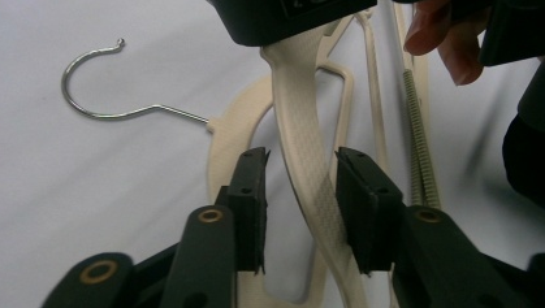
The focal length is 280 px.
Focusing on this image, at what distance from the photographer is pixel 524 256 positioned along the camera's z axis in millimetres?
158

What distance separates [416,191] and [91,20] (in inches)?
8.36

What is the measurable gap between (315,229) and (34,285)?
10.5 cm

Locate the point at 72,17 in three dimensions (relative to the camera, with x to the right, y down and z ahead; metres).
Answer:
(-0.115, -0.079, 0.161)

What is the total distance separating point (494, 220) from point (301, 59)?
0.518ft

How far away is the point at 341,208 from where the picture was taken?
0.09 metres

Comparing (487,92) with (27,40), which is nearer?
(27,40)

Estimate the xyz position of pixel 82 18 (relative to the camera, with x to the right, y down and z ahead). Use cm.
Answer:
(-11.0, -7.8, 16.2)

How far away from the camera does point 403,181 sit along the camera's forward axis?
0.535 feet

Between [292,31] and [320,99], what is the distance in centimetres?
10.6

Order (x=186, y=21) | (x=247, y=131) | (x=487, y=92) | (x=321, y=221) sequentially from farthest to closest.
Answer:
1. (x=487, y=92)
2. (x=186, y=21)
3. (x=247, y=131)
4. (x=321, y=221)

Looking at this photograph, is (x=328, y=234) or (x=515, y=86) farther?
(x=515, y=86)

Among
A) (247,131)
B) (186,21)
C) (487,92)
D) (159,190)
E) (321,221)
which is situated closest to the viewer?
(321,221)

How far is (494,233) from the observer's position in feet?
0.53

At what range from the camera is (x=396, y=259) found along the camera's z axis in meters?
0.07

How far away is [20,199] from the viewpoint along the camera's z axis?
0.372ft

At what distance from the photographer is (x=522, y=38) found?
2.94 inches

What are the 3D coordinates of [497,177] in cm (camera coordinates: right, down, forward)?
(14.6, 1.5, 18.1)

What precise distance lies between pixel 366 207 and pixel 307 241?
0.221 feet

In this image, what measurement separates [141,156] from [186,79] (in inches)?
2.07

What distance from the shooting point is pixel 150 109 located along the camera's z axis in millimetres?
146

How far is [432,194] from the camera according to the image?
0.16 m

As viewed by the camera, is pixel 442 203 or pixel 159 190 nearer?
pixel 159 190
